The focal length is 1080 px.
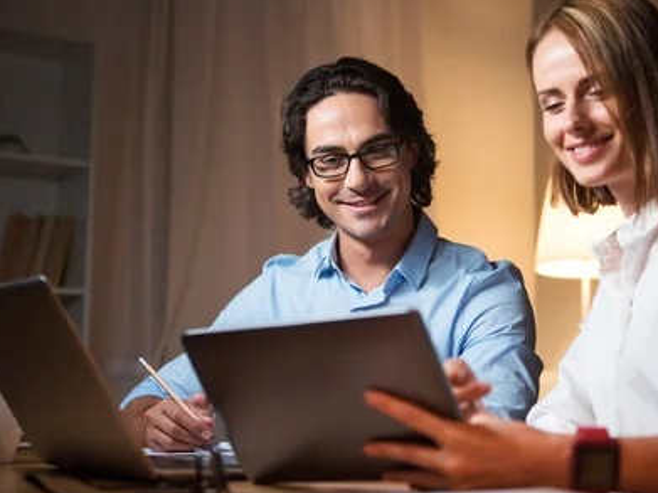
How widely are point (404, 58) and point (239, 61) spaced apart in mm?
541

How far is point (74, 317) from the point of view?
3.56m

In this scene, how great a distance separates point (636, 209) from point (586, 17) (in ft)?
0.86

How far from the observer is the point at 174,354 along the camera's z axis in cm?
332

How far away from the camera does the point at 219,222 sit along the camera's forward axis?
133 inches

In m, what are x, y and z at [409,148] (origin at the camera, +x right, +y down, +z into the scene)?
(0.17, -0.20, 2.26)

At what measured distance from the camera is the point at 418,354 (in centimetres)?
92

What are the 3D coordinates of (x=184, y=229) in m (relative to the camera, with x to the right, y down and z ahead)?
(-0.45, -0.05, 3.38)

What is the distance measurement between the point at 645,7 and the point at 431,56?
2.36 meters

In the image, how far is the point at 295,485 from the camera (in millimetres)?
1135

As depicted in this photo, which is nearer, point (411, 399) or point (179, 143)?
point (411, 399)

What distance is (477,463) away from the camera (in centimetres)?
92

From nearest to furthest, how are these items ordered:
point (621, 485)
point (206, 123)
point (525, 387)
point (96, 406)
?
point (621, 485)
point (96, 406)
point (525, 387)
point (206, 123)

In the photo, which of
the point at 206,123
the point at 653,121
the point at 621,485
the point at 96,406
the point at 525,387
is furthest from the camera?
the point at 206,123

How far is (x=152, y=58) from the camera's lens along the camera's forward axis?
3666 millimetres

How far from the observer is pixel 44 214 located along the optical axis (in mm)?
3725

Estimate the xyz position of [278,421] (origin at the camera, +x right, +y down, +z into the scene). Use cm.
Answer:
(-5, 17, 107)

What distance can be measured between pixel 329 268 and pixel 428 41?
1.68 meters

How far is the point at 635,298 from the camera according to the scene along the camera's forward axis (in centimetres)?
128

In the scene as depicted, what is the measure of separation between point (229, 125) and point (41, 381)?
7.35 feet

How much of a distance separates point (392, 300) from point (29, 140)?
2075 millimetres

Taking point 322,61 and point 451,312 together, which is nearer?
point 451,312

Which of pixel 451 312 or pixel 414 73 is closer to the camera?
pixel 451 312
